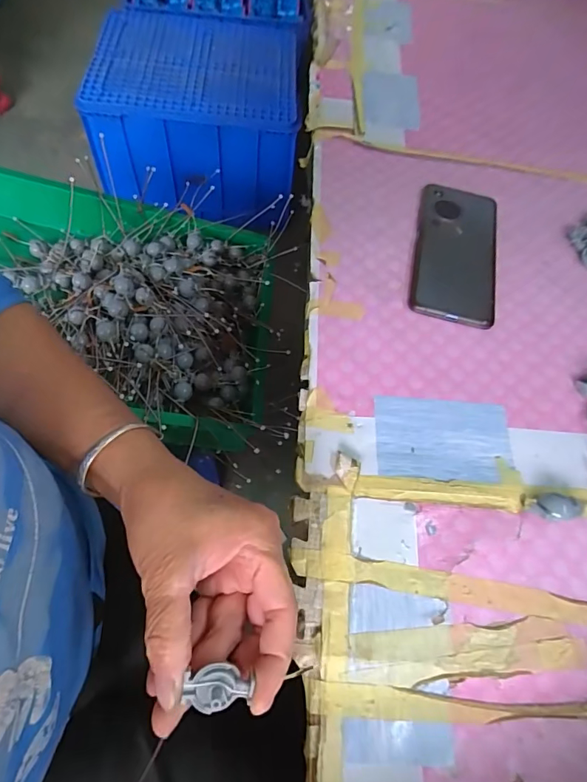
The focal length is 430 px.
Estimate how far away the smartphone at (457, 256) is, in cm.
41.9
